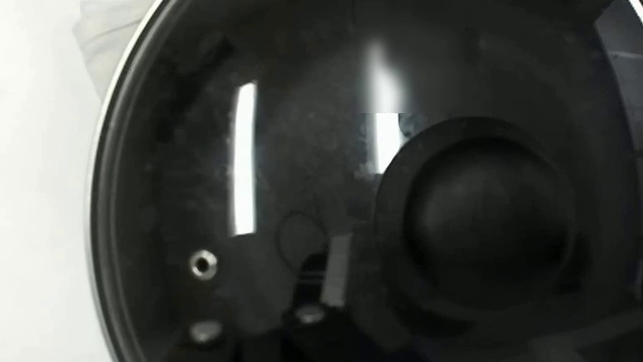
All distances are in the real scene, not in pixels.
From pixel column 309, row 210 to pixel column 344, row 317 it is 6.7 inches.
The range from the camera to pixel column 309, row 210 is 11.4 inches.
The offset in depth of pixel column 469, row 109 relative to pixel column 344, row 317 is 6.4 inches.
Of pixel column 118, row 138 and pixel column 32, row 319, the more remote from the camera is pixel column 32, row 319.
